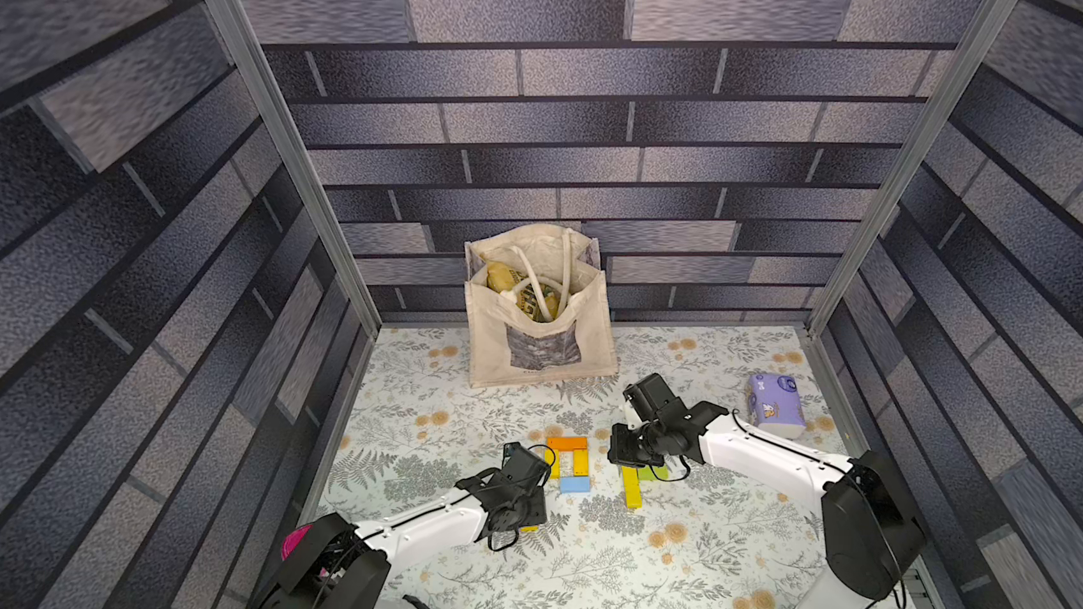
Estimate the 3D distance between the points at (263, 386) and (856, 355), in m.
1.27
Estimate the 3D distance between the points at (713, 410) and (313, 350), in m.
0.84
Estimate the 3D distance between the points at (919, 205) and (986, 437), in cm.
45.7
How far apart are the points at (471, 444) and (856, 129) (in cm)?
100.0
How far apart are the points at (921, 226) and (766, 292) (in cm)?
36.5
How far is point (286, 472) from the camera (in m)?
0.91
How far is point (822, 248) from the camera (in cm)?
110.7
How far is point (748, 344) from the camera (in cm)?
119.8
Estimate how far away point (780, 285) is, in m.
1.19
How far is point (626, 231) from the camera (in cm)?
106.9
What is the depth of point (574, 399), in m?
1.09
